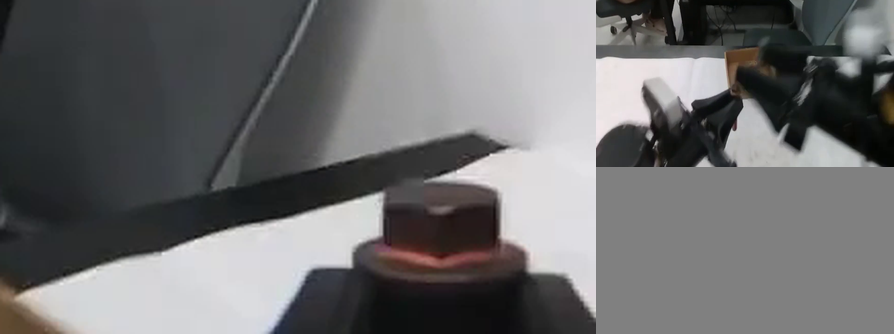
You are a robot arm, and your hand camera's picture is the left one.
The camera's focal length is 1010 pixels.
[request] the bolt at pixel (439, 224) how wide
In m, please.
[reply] 0.013 m
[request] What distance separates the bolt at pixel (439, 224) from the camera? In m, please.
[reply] Approximately 0.111 m.
